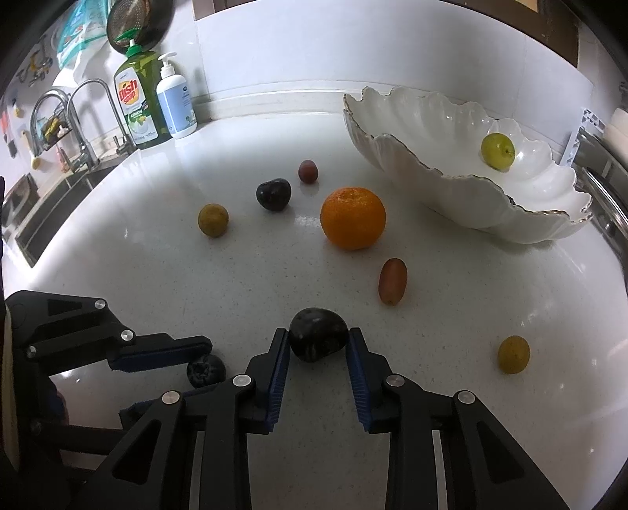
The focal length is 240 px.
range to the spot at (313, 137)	11.5 in
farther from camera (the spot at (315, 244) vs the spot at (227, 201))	the spot at (227, 201)
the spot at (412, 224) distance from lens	7.2 in
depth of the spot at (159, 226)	7.9 in
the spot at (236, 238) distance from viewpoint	7.2 in
